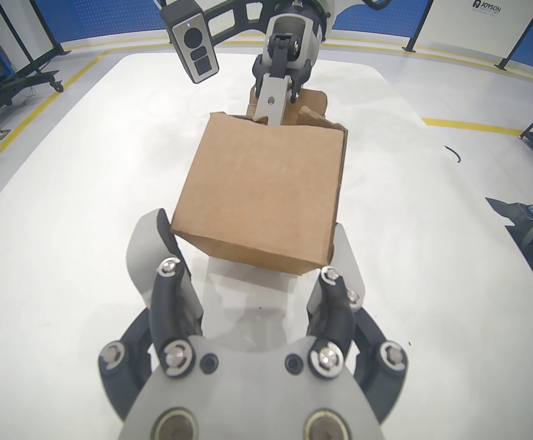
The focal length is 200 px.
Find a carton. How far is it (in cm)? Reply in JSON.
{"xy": [258, 188], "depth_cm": 10.6}
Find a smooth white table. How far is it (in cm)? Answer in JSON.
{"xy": [82, 188], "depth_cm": 21.2}
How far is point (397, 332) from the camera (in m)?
0.144
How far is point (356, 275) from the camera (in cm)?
8.8
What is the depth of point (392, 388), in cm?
6.0
